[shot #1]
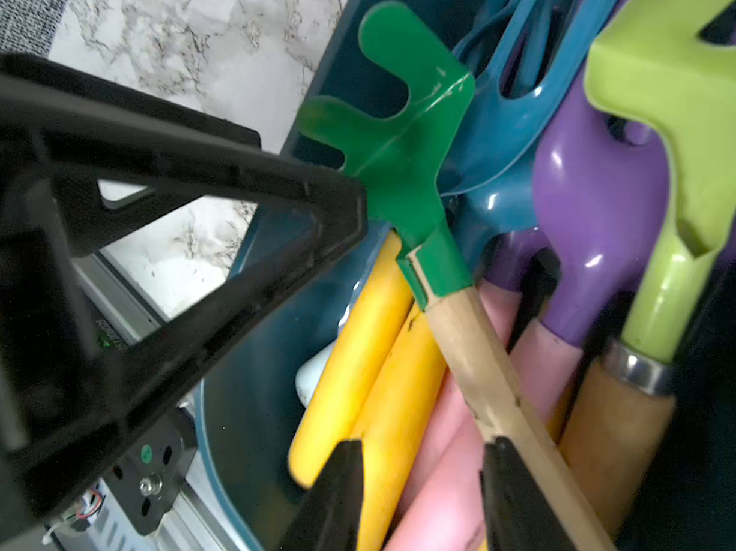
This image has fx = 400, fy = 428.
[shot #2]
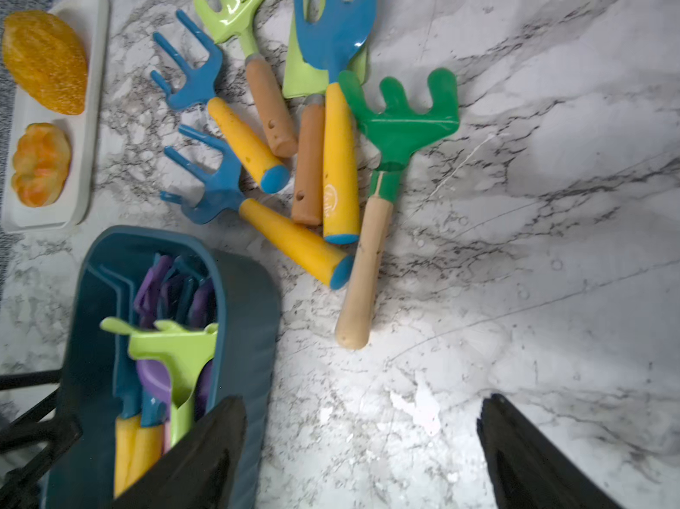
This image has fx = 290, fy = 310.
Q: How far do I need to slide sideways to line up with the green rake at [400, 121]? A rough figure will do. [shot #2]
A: 1 inch to the right
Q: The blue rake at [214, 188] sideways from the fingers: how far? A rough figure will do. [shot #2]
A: 5 inches to the left
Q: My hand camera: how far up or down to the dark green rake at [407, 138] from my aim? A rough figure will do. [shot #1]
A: 2 inches up
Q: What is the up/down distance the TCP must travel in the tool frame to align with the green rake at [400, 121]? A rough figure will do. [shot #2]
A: 3 inches up
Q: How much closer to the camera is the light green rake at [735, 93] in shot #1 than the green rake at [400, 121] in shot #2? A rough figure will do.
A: 4 inches
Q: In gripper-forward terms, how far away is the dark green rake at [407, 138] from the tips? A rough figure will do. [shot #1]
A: 2 inches
